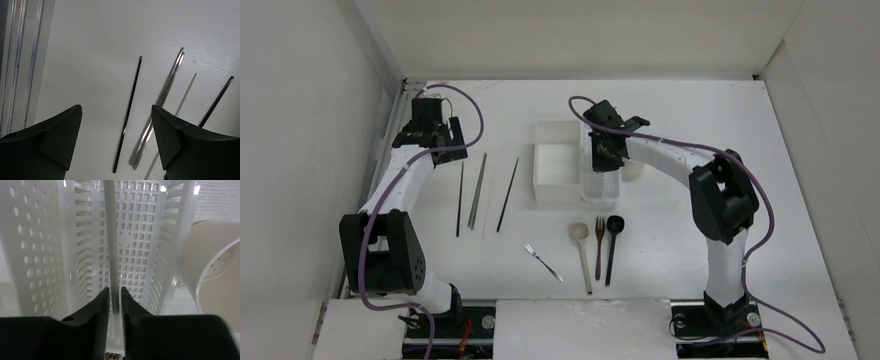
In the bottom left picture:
Give the distance from the end effector fingertips to the perforated tray at pixel (37, 254). Round it. Answer: 0.08 meters
Sideways move to line up with the cup at pixel (221, 273), please. Round it. Answer: 0.12 meters to the right
Still short of the cup at pixel (221, 273) after the jaws advance 0.0095 meters straight ahead? (yes/no) Answer: yes
